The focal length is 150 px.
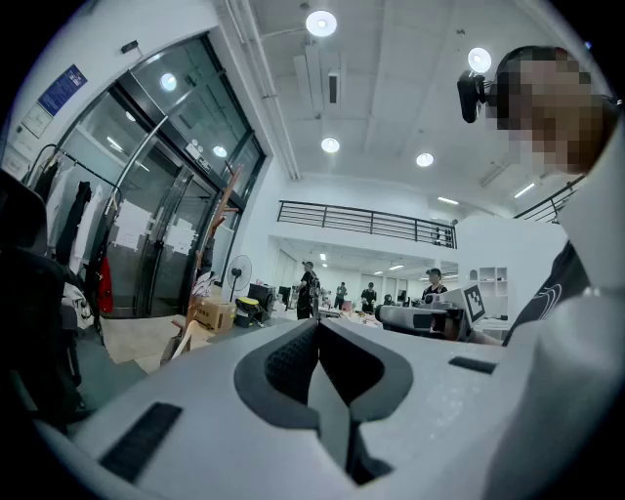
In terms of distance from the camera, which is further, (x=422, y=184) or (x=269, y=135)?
(x=422, y=184)

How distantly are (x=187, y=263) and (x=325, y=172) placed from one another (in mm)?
5084

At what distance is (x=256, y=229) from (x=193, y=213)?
1662mm

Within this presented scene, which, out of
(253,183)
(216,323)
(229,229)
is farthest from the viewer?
(253,183)

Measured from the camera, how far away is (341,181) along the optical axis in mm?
4818

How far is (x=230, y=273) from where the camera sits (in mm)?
2739

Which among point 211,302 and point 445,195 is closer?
point 211,302

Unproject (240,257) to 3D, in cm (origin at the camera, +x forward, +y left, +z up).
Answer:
(290.9, 155.4, -19.1)

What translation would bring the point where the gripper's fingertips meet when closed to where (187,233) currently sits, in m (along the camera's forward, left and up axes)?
(1.906, 2.147, 0.296)

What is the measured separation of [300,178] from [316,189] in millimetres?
798

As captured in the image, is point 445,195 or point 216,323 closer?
point 216,323

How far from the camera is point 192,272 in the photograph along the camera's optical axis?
216.1cm

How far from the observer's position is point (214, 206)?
2460mm

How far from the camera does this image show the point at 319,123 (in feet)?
11.459

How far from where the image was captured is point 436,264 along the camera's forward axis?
3.738 meters

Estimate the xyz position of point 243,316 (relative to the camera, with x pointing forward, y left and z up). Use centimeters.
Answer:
(247.0, 133.3, -129.3)

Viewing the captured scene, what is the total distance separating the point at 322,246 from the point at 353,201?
68.91 inches

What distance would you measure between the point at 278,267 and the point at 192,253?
3402 millimetres

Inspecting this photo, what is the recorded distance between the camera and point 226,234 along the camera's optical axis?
3023 millimetres

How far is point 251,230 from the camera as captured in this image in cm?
343.1

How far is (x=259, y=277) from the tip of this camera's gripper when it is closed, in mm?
4343

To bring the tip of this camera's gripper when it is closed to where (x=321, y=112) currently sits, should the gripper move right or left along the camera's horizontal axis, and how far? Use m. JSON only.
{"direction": "right", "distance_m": 0.186}

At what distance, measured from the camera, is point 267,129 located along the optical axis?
3049 millimetres

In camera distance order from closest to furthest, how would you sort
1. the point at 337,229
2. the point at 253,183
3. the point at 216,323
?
the point at 216,323 < the point at 253,183 < the point at 337,229

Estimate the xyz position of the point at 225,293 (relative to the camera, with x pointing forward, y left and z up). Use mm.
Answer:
(2887, 1972, -998)

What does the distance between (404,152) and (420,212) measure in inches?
79.69

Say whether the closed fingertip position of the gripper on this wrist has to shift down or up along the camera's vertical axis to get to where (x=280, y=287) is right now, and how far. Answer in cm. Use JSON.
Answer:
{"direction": "down", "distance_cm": 144.6}
